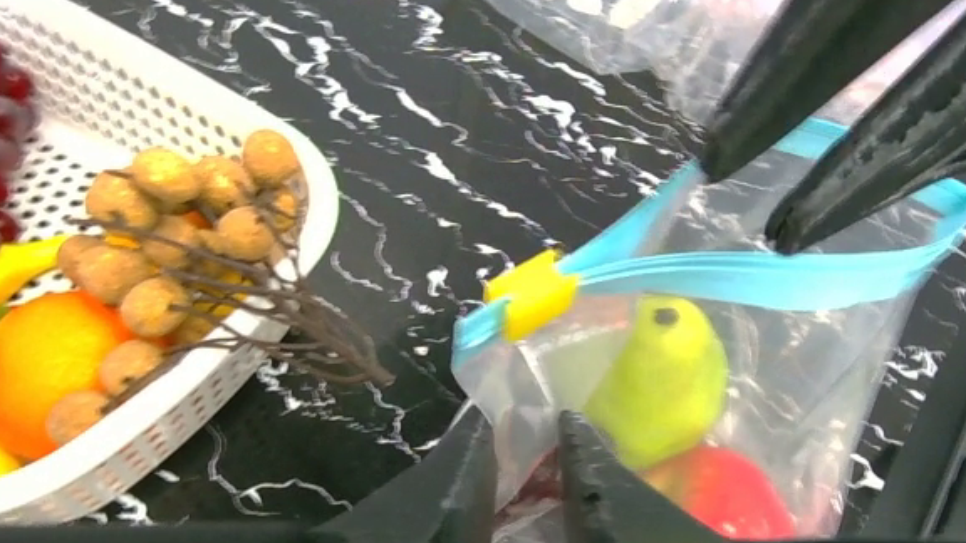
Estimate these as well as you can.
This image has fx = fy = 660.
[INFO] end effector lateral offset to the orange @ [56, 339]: left by 7.5 in
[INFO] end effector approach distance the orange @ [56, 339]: 3.3 in
